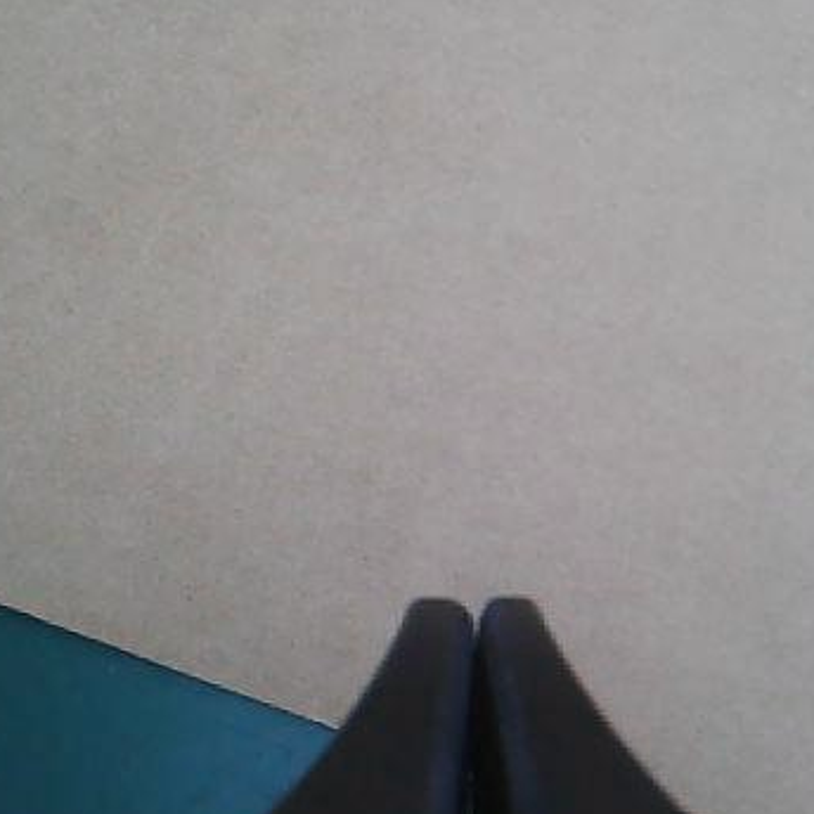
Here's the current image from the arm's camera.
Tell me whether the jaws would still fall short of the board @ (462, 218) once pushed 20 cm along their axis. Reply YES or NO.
NO.
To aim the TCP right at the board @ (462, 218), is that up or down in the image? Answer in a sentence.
The answer is up.
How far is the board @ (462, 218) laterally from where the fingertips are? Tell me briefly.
Probably 0.1 cm to the left.
